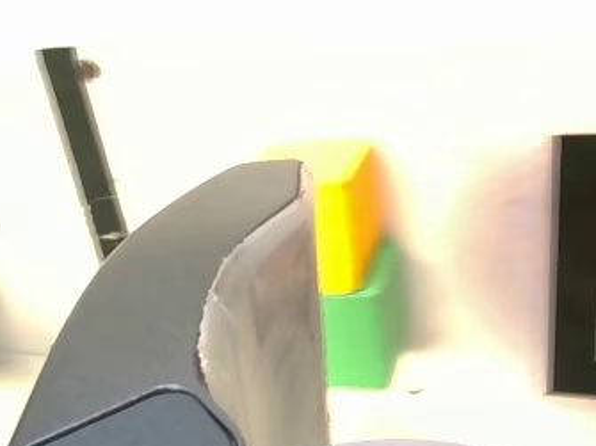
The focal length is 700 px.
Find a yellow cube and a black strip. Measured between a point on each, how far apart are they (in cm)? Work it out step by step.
Yellow cube: pixel (351, 212), depth ≈ 21.8 cm
Black strip: pixel (57, 61), depth ≈ 26.8 cm
Offset in the image plane ≈ 12.6 cm
Depth offset = 26.8 − 21.8 = 5.0 cm
Total distance = √(offset in the image plane² + depth offset²) = √(12.6² + 5.0²) = 13.6 cm
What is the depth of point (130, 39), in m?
0.25
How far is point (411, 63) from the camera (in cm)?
22.7
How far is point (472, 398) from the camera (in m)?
0.28
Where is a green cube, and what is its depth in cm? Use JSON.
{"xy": [367, 320], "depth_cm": 23.4}
